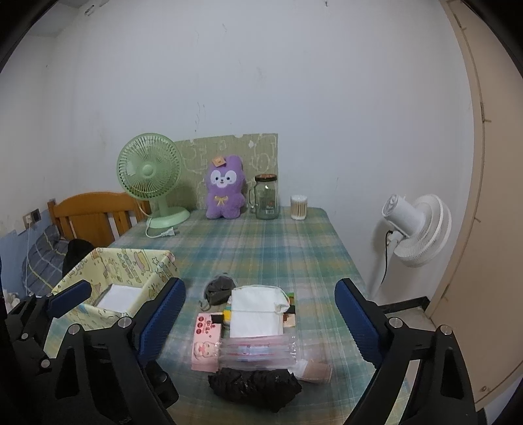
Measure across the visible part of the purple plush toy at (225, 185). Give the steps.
Physical span ≈ 21.9 cm
Endpoints: (225, 157), (225, 218)
Span in pixels = 218 - 157 = 61 px
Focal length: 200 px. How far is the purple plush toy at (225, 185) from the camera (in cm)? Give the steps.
Distance = focal length * physical span / span in pixels = 200 * 21.9 / 61 = 71.8 cm
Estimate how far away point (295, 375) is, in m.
0.192
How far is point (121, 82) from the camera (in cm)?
56.3
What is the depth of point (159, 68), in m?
0.553
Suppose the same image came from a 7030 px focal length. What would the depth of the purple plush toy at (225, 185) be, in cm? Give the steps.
Distance = focal length * physical span / span in pixels = 7030 * 21.9 / 61 = 2523.9 cm
